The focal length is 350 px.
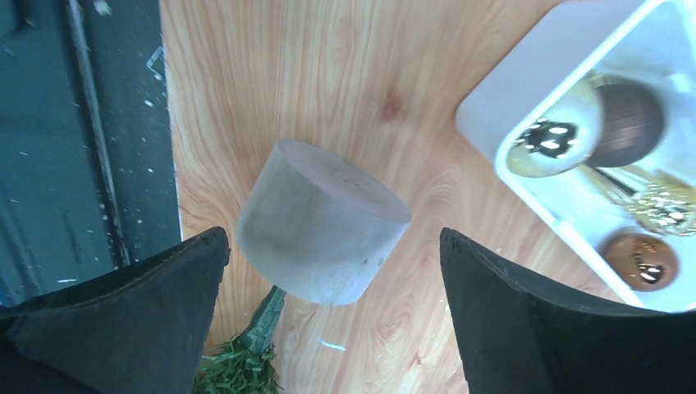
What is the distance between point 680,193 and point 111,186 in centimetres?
37.5

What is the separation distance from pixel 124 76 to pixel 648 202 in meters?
0.348

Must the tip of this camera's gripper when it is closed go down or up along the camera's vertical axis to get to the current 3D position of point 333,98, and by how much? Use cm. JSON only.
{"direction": "up", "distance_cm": 7.0}

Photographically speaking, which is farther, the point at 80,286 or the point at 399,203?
the point at 399,203

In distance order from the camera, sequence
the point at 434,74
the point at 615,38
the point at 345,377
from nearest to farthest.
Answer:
the point at 615,38 < the point at 434,74 < the point at 345,377

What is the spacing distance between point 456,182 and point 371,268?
11.2 centimetres

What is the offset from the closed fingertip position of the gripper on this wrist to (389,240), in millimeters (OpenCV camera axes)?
(25, 2, 4)

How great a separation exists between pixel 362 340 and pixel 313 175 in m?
0.215

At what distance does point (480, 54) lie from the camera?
0.193m

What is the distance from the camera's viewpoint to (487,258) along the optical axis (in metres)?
0.106

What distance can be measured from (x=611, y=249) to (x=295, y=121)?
28.5cm

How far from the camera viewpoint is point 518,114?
0.507 feet

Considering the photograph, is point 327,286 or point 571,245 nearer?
point 327,286

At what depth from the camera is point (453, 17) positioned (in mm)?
179

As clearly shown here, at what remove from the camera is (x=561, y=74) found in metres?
0.148

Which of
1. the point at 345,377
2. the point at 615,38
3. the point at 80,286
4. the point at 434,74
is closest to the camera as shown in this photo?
the point at 80,286

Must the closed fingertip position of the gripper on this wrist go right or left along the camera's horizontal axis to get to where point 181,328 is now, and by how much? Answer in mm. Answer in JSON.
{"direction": "left", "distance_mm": 45}

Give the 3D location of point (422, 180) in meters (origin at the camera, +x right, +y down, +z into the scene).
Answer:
(0.051, -0.010, 0.230)

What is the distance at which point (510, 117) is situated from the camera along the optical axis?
15.9cm

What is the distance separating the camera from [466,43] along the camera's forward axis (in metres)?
0.188

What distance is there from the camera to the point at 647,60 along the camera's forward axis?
170 millimetres

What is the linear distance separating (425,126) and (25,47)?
193 mm

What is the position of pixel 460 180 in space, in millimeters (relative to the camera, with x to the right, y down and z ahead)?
(79, -10, 238)

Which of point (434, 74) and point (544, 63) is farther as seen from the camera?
point (434, 74)

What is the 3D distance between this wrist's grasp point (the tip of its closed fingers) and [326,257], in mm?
10

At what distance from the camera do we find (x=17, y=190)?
17.4 centimetres

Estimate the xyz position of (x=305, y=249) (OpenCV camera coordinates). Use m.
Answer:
(-0.015, 0.022, 0.141)
